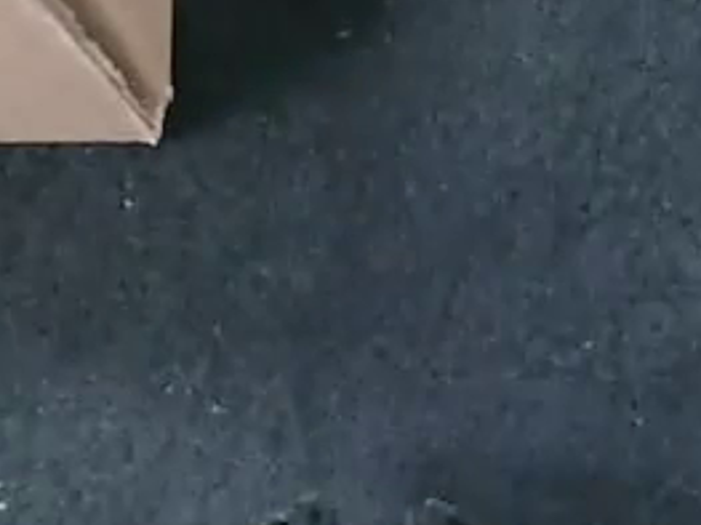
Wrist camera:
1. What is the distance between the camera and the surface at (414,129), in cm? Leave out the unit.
14.8
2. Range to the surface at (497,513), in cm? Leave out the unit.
14.1
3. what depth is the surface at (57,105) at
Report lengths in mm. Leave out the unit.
134
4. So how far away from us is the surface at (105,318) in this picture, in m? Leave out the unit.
0.148
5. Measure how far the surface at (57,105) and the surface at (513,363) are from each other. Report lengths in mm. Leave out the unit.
59
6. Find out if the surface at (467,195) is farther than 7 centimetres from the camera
yes
